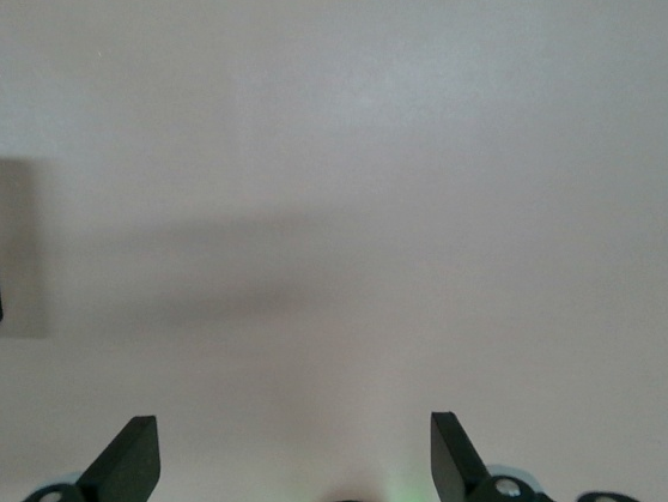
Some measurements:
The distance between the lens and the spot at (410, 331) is 64.9 cm.
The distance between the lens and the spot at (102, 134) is 59.3 cm.
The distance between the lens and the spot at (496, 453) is 69.2 cm.
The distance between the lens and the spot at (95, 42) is 56.8 cm.
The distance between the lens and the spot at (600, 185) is 60.3 cm.
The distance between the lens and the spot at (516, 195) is 60.7 cm.
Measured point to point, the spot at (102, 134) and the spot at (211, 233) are 18.7 cm apart.
